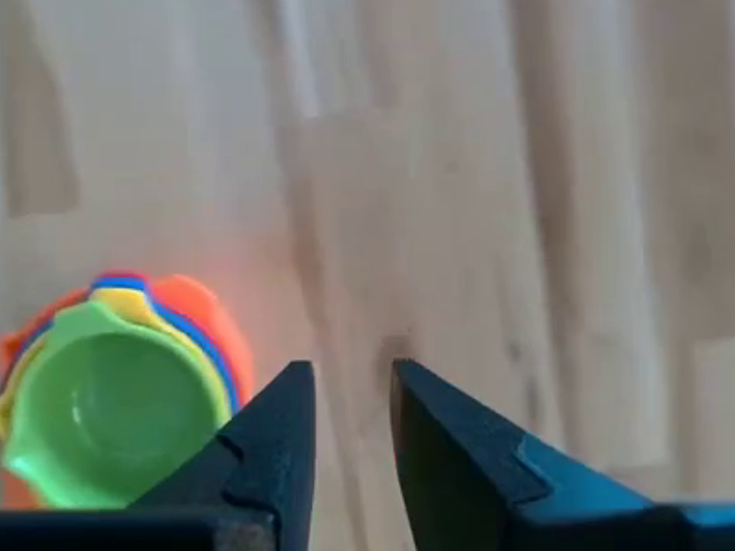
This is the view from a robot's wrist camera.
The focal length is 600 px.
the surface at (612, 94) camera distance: 0.249 m
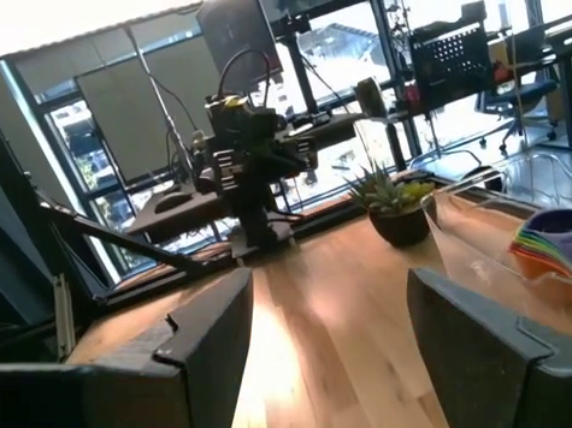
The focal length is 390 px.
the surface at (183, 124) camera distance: 3.427 m
